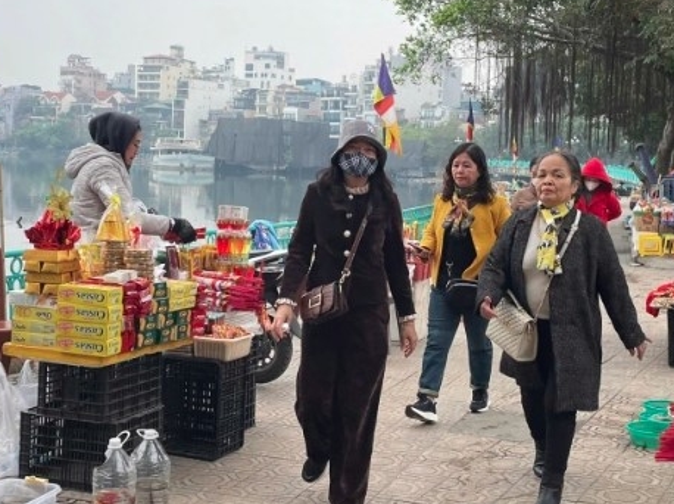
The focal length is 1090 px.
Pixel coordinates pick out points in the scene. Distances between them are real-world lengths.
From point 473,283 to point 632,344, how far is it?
178 centimetres

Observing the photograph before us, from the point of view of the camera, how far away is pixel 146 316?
17.9 ft

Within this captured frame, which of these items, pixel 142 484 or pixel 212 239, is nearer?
pixel 142 484

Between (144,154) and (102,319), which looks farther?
(144,154)

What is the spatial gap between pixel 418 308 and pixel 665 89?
13.2 meters

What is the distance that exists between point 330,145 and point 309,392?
123 cm

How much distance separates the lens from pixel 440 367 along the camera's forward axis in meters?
6.90

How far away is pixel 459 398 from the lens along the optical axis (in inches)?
303

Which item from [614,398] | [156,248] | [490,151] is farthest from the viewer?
[490,151]

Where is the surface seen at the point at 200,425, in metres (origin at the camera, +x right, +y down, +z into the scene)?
(-0.76, 0.96, 6.14)

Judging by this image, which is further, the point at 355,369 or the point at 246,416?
the point at 246,416

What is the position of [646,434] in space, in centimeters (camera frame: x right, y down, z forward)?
(182, 107, 643)

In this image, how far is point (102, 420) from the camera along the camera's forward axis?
540 cm

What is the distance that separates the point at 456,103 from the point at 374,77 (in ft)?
59.5

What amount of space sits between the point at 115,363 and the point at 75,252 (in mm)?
674

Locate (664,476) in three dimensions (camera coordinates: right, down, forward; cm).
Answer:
(176, 121, 588)

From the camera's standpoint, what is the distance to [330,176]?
5306 mm

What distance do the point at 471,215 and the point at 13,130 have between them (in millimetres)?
7034

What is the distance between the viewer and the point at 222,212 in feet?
22.1

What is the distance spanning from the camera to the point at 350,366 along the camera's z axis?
16.9 ft

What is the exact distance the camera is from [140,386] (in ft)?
18.6

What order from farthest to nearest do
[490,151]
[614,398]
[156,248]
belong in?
[490,151]
[614,398]
[156,248]

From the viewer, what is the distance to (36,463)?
5558 millimetres
